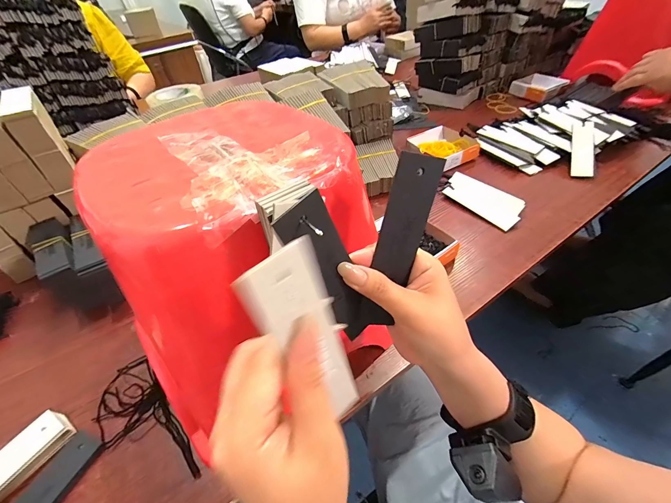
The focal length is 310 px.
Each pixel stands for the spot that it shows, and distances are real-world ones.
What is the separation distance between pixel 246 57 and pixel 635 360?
2657 millimetres

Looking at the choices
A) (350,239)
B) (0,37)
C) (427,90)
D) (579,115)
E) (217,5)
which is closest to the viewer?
(350,239)

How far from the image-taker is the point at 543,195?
539mm

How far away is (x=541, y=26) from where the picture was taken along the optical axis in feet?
2.846

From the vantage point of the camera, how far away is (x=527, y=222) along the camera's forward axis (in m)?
0.488

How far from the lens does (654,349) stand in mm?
1121

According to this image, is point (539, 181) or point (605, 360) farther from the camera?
point (605, 360)

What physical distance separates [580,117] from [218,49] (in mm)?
2191

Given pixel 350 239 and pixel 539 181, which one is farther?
pixel 539 181

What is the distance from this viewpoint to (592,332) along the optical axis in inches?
44.19

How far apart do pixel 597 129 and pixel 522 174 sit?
167 mm

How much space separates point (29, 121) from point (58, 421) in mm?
349

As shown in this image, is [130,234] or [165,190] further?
[165,190]

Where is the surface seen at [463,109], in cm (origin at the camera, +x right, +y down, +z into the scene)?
(33.6, -37.4, 81.6)

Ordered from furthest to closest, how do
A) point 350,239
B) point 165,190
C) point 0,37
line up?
1. point 0,37
2. point 350,239
3. point 165,190

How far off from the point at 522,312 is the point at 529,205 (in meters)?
0.754

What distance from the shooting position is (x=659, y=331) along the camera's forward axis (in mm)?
1132

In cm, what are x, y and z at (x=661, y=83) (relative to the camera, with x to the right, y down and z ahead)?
(65.5, -33.8, 62.3)

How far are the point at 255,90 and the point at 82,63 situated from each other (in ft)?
0.981

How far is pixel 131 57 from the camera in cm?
125.7

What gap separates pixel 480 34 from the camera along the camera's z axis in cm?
77.1

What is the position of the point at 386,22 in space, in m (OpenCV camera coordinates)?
(0.218, -0.988, 1.337)

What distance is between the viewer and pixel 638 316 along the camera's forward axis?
3.764 ft
